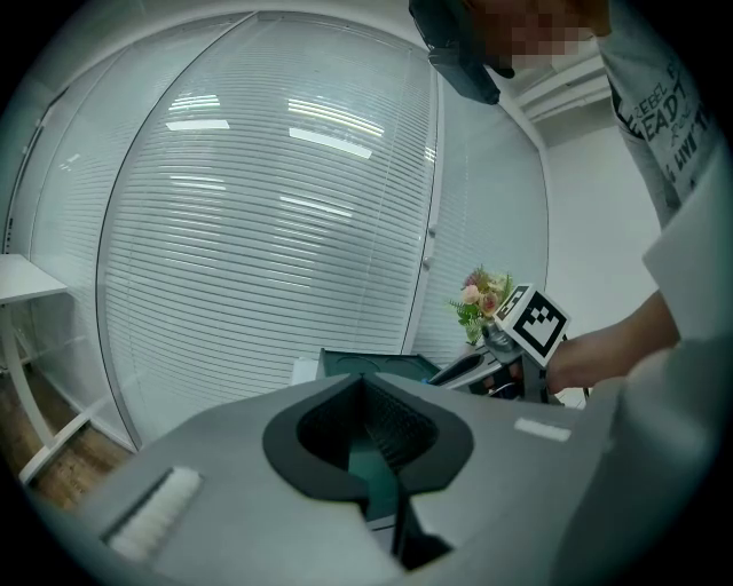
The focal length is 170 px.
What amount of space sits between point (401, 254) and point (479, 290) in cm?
25.9

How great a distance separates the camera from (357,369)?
0.304 metres

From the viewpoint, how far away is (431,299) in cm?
56.3

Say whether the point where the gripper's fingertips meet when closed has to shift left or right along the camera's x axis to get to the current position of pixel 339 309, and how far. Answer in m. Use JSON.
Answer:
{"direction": "left", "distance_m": 0.077}

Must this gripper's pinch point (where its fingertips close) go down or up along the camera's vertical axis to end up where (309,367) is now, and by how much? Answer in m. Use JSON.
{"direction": "down", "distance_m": 0.155}

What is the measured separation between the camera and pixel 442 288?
1.881 ft

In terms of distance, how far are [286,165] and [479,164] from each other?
0.793 metres

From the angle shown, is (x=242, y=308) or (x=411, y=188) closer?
(x=242, y=308)

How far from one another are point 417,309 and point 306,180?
49.5 cm

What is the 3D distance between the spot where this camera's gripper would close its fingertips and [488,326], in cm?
18.4

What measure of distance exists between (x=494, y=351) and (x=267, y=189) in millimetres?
572

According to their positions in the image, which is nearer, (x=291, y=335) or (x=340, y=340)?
(x=291, y=335)

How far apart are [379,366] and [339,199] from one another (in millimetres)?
431

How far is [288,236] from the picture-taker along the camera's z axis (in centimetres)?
41.1

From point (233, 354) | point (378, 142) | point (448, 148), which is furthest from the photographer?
point (448, 148)

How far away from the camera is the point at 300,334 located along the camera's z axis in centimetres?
44.7

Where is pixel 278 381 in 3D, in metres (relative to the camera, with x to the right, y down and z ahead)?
(-0.247, 0.262, 0.437)

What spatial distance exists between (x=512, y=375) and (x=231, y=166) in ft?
2.303

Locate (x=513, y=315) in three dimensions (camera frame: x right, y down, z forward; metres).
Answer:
(0.155, 0.025, 0.147)

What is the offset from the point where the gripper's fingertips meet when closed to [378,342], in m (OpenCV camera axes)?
(0.035, 0.107, 0.412)

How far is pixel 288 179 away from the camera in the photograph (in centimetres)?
39.0

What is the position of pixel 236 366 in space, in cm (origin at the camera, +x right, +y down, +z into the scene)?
(-35.7, 21.2, 39.5)

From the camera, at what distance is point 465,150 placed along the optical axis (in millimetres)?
563

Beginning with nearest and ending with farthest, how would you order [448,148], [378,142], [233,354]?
[233,354], [378,142], [448,148]

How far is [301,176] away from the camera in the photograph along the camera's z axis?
401 millimetres

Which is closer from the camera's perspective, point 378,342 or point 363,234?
point 363,234

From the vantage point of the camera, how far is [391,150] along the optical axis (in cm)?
46.8
